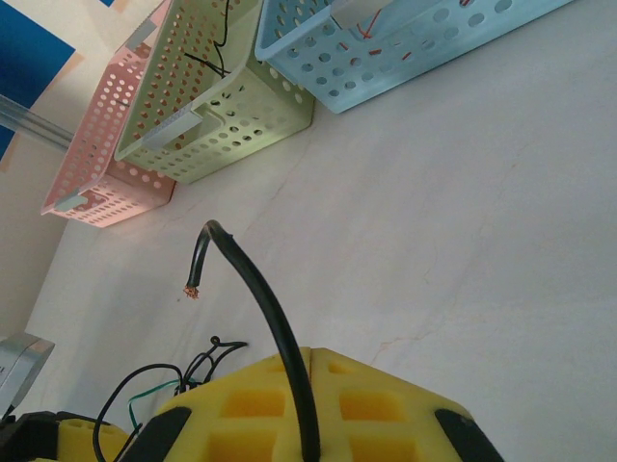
<question>How much more remote from the camera is the surface at (170, 347) than the surface at (588, 177)?</question>
<answer>approx. 167 mm</answer>
<question>Checking: how far is the surface at (461, 329) from my camera right now?</question>
<answer>approx. 182 mm</answer>
<question>distance from camera to the surface at (259, 211)?</question>
<answer>approx. 327 mm</answer>
<question>What's the camera depth reading for the surface at (513, 153)?</question>
<answer>approx. 198 mm</answer>
<question>Estimate how far from the lens the surface at (590, 394) is.</question>
<answer>approx. 142 mm</answer>
<question>Estimate how far from the lens the surface at (208, 415) is.</question>
<answer>approx. 62 mm</answer>
